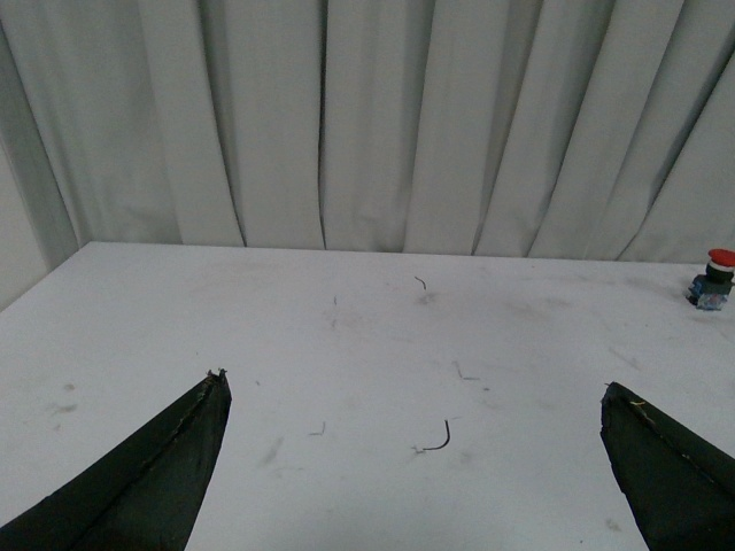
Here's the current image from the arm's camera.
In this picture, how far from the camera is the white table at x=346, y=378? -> Roughly 47.4 cm
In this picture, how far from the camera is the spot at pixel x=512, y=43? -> Roughly 52.7 cm
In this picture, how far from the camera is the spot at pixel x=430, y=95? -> Roughly 54.8 cm
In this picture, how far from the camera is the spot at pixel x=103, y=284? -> Roughly 61.2 cm
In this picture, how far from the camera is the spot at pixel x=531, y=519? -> Roughly 34.7 cm
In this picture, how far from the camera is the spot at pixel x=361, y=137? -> Roughly 58.7 cm
